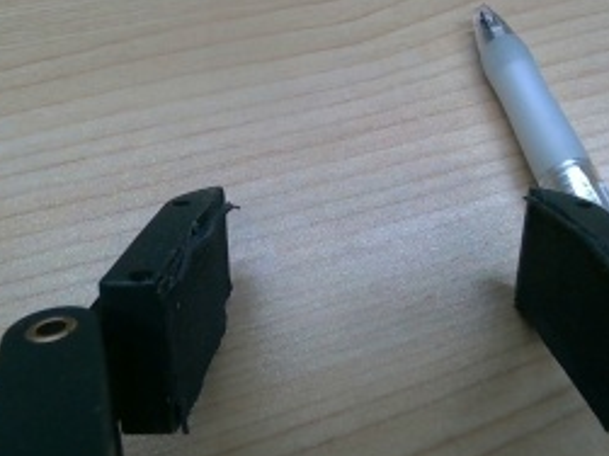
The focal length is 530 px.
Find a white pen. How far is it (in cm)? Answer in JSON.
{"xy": [559, 163], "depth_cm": 11.2}
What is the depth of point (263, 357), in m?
0.100
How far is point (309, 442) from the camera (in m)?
0.093
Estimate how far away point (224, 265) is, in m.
0.090
